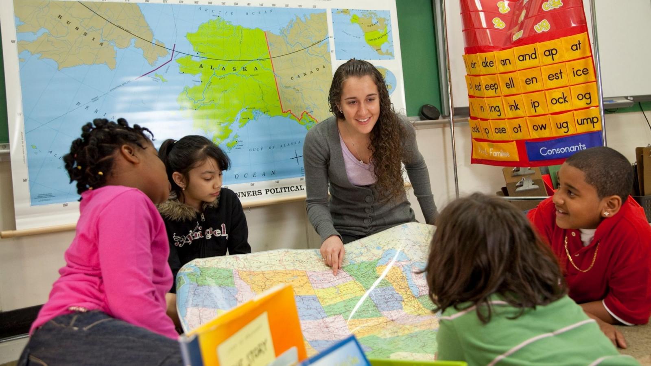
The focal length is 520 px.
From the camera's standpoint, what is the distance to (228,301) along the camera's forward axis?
1647 mm

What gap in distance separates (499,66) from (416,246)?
1260mm

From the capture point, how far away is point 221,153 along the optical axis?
80.8 inches

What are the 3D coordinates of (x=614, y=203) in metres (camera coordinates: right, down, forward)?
(0.88, 0.06, 1.57)

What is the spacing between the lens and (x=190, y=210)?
2.01 m

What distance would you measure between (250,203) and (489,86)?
1.40 metres

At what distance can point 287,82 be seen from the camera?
2578 mm

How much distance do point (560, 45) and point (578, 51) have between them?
88 mm

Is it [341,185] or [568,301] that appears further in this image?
[341,185]

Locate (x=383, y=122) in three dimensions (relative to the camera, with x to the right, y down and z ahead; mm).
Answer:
(238, -248, 2123)

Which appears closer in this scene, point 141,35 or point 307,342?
point 307,342

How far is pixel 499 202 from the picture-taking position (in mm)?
1028

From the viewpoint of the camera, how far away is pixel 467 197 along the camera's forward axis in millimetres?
1059

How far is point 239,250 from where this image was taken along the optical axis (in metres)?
2.17

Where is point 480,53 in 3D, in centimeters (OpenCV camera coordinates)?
(82, -68, 272)

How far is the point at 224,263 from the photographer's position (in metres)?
1.80

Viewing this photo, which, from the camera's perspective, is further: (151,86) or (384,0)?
(384,0)

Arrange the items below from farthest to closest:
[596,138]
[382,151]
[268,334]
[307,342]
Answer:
[596,138] → [382,151] → [307,342] → [268,334]

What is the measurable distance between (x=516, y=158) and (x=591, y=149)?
1105 mm

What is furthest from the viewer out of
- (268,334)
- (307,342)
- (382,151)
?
(382,151)

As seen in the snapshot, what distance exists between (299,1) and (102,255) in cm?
186

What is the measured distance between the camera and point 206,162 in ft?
6.60

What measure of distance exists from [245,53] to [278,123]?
0.37 m
